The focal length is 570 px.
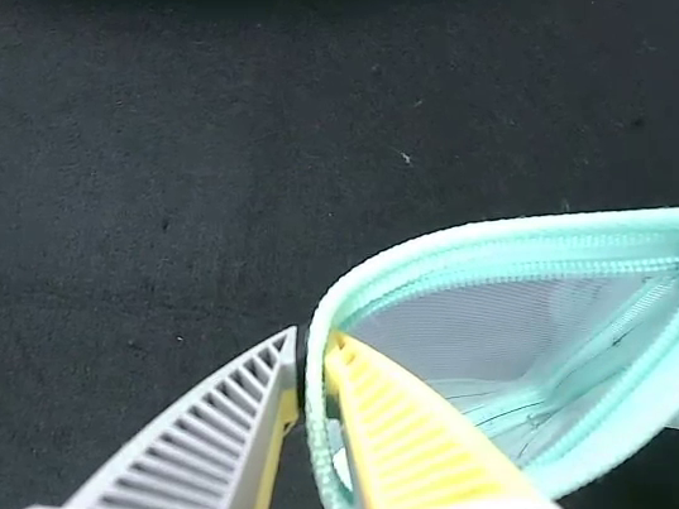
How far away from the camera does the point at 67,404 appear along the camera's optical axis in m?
0.277

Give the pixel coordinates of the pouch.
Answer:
(513, 337)

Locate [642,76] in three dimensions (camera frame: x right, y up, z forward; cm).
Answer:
(16.2, 9.5, 31.0)

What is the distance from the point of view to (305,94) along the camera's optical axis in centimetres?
30.8

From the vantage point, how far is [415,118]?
0.305 m

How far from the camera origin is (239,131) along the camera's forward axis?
0.996 ft

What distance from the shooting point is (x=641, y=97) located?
30.8 centimetres

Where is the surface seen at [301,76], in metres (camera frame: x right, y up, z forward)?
(-0.020, 0.096, 0.310)

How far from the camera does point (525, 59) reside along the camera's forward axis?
31.2 centimetres

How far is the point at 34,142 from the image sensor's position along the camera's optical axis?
303 millimetres

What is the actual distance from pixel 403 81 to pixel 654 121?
133mm

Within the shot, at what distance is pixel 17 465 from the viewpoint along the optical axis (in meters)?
0.272

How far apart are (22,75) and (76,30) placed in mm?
38

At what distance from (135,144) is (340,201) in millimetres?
112

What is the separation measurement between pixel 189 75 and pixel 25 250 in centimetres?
12.4
